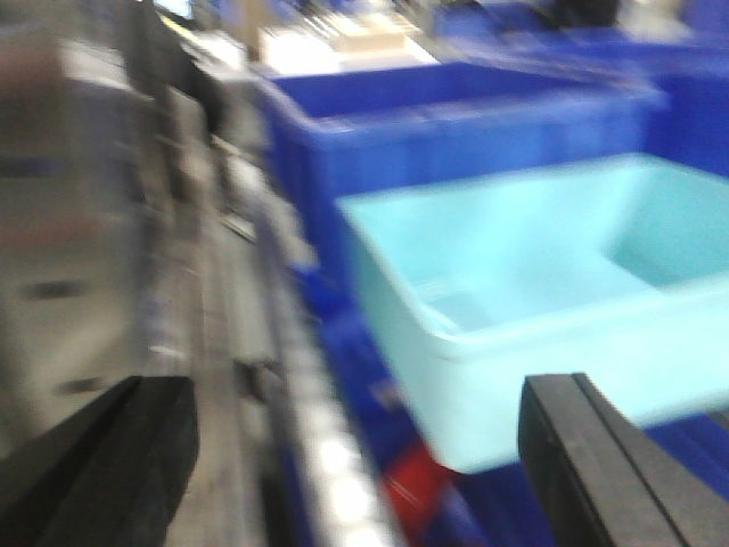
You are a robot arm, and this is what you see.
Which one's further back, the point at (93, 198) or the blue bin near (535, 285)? My answer is the blue bin near (535, 285).
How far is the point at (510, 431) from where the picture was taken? About 33.4cm.
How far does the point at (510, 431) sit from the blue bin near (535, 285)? The distance is about 23.8cm.
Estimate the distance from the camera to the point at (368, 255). Estimated at 40.7cm.
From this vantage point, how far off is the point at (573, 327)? Close to 30.4cm.
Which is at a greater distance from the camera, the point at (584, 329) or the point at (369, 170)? The point at (369, 170) is further.
